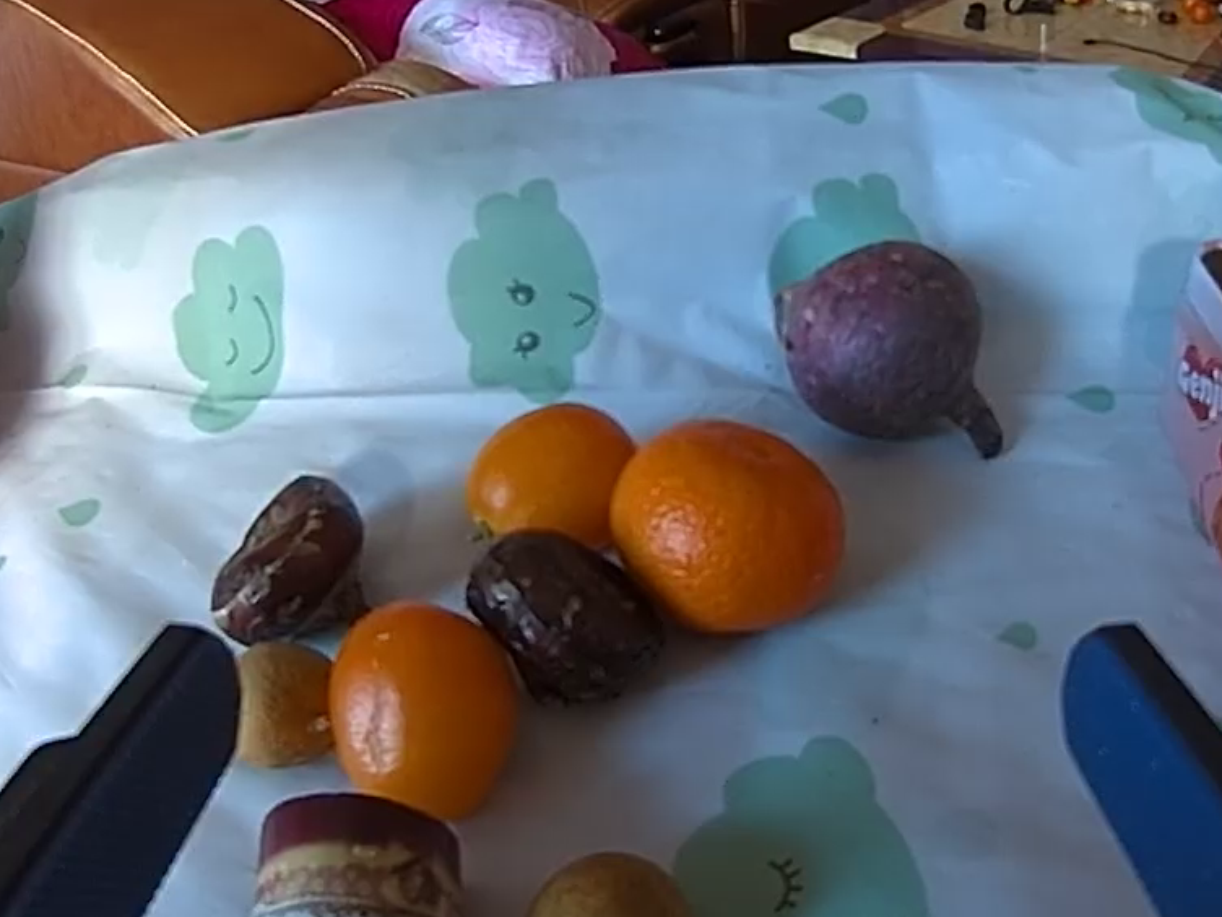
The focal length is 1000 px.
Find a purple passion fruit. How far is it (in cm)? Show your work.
Pixel: (884, 338)
Opposite edges: (867, 245), (898, 441)
Size in the image = √((898 - 867)² + (441 - 245)²) = 198 px
Real size ≈ 4.8 cm
Distance from the camera = focal length × real size / size in the image = 1000 × 4.8 / 198 = 24.2 cm
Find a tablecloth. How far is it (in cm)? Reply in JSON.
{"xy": [840, 899], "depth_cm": 14.5}
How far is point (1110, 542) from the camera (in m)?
0.207
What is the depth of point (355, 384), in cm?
28.9
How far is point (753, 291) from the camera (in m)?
0.275
